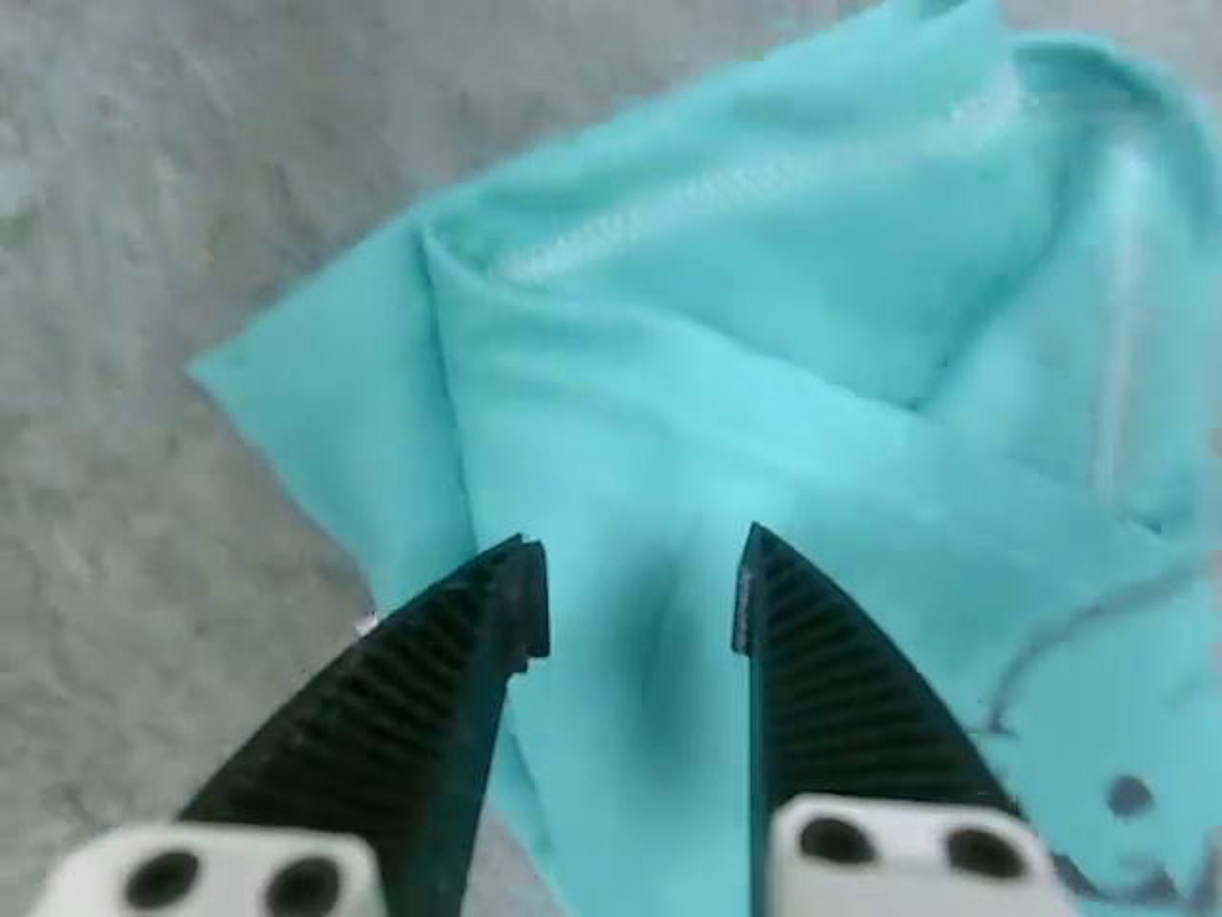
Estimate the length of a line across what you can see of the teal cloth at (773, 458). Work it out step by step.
Real span ~ 15.5 cm
Edge pixels: (272, 458), (1203, 458)
Span in the image = 1203 - 272 = 931 px
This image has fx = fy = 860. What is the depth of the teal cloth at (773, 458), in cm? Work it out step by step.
Depth = focal length * real span / span in the image = 860 * 15.5 / 931 = 14.3 cm
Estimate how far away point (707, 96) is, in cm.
12.5
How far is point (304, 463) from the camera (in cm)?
14.5
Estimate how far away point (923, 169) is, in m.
0.126
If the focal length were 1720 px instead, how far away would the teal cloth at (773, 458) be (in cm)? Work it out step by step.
Depth = focal length * real span / span in the image = 1720 * 15.5 / 931 = 28.6 cm
